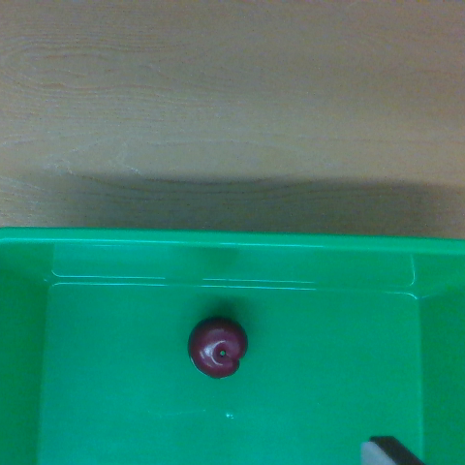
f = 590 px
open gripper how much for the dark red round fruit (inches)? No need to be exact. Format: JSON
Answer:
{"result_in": 2}
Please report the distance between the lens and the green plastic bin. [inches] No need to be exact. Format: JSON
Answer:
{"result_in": 21}
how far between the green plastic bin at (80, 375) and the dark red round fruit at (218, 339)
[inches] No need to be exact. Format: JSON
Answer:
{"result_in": 5}
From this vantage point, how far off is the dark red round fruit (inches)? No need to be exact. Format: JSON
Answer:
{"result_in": 20}
